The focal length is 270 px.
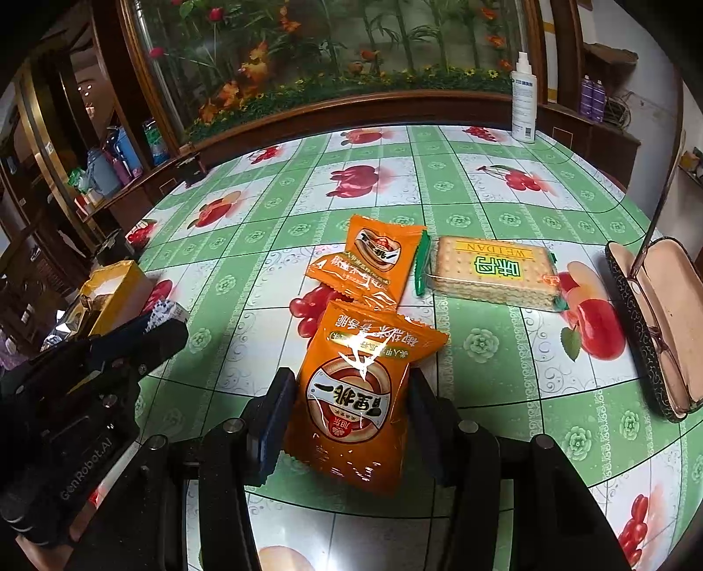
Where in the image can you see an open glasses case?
[655, 334]

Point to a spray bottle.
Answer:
[524, 99]

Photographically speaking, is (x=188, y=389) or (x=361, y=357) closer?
(x=361, y=357)

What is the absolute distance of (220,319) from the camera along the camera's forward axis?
0.665 ft

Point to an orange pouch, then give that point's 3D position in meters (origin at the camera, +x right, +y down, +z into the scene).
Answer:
(360,395), at (0.006, 0.041, 0.113)

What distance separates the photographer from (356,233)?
0.694 ft

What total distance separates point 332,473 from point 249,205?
1.066 feet

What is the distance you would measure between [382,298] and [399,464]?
0.101 m

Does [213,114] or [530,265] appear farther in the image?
[213,114]

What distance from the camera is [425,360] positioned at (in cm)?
14.9

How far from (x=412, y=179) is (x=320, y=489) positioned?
0.307 metres

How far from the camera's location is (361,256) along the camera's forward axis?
0.188 metres

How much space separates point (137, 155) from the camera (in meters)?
1.013

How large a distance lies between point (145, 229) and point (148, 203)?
3.566 feet

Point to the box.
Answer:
[117, 286]

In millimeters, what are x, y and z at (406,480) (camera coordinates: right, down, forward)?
(29, 87, 109)

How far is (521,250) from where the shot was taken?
6.32 inches

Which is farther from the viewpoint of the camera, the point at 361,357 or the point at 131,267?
the point at 131,267

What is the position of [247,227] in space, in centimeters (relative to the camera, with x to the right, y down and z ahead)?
(-11.5, -8.6, 28.6)

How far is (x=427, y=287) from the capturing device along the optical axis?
0.178 meters

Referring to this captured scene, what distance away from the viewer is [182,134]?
1.029 m

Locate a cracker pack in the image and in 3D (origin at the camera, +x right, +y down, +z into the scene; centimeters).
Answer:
(492, 272), at (9.3, -1.9, 15.4)
